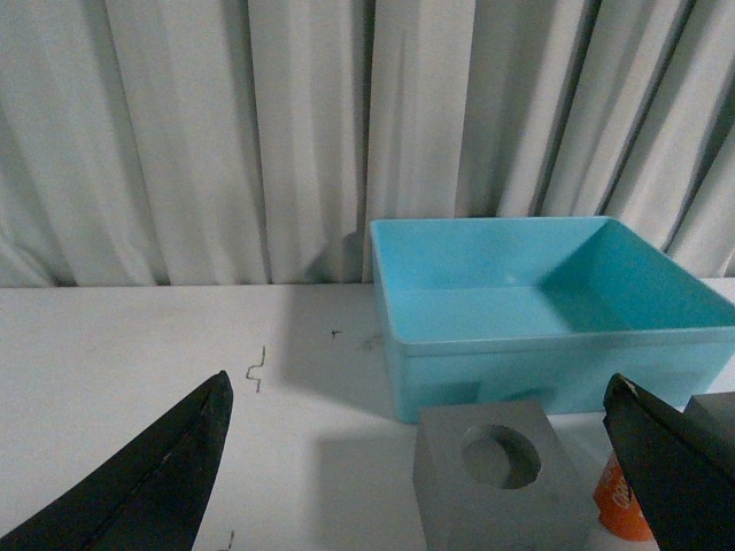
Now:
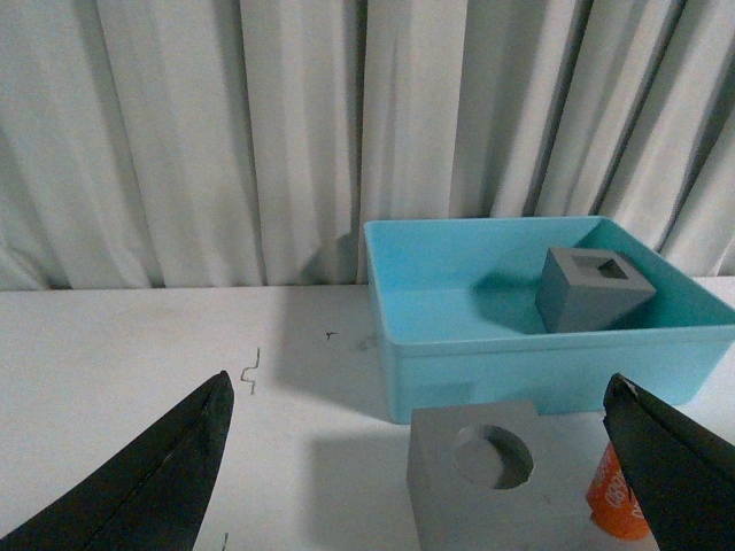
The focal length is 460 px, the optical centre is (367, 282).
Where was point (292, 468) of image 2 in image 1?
[297, 467]
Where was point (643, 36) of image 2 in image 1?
[651, 36]
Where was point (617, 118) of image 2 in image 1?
[624, 119]
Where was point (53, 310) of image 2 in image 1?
[58, 307]
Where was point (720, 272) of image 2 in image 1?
[726, 273]
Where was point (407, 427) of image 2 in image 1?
[413, 426]
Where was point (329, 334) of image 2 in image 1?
[334, 333]
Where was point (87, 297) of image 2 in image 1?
[92, 294]
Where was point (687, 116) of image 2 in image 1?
[694, 117]
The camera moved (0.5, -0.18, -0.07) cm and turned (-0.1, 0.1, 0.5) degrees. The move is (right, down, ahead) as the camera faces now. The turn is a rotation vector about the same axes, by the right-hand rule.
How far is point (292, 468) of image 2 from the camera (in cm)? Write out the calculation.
Same point in image 1: (297, 467)
Lens distortion: small
Corrected for the turn = (297, 467) rotated by (0.1, -0.1, -0.5) degrees = (298, 467)
Shift in x = 298 - 292 = 6 px, too small to triangulate
Depth: about 38.0 cm
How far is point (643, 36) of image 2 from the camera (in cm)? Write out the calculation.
Same point in image 1: (651, 36)
Lens distortion: small
Corrected for the turn = (651, 36) rotated by (0.1, -0.1, -0.5) degrees = (648, 33)
Shift in x = 648 - 643 = 5 px, too small to triangulate
Depth: about 47.6 cm
